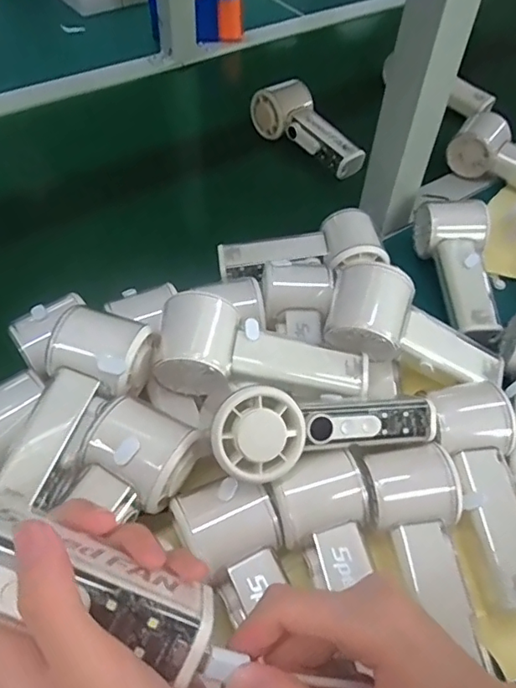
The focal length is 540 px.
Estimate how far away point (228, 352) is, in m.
0.355
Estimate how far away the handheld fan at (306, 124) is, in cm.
63.8
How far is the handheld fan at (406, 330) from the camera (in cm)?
41.5
